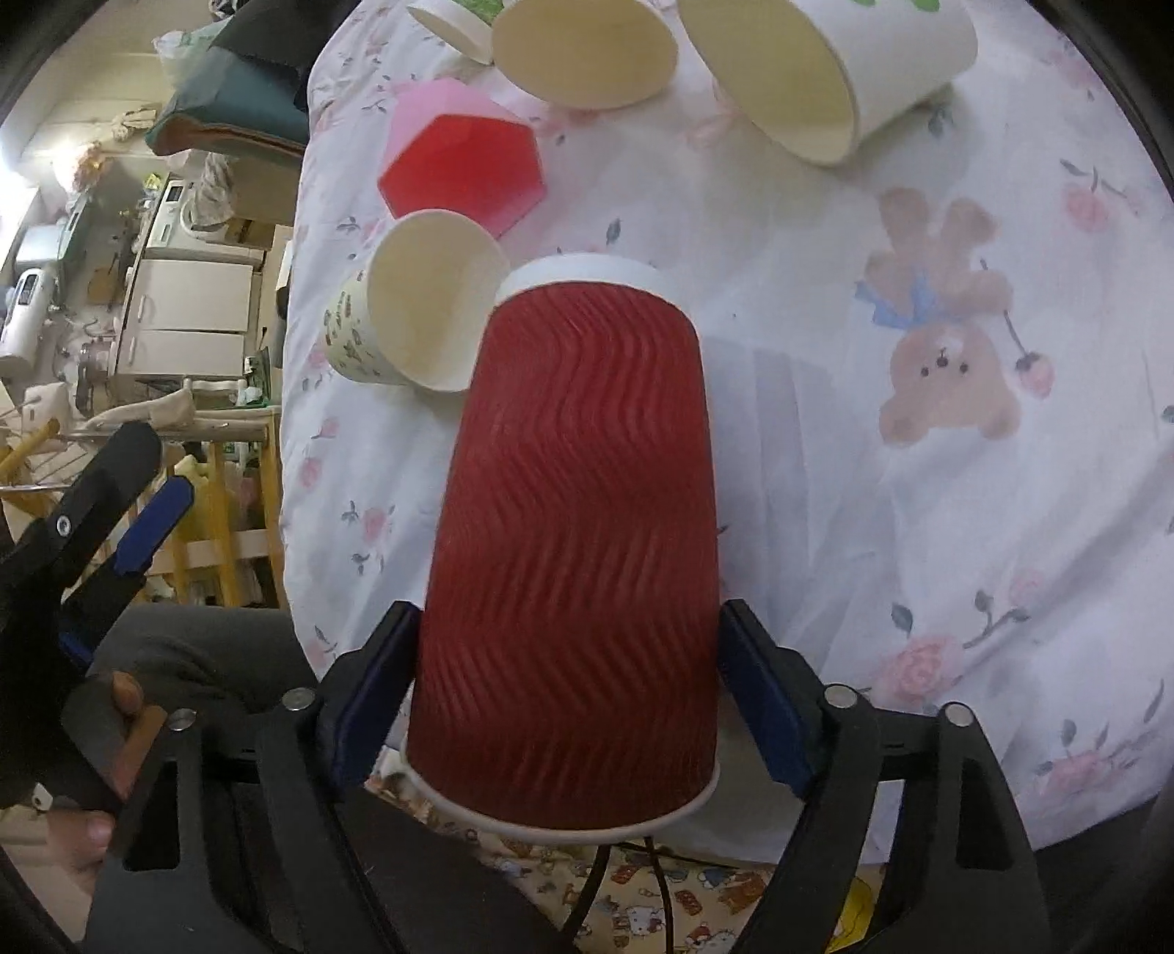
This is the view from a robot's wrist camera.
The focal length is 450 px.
Question: How wide is the red ribbed paper cup at (571,542), for grasping purposes?
Answer: roughly 0.063 meters

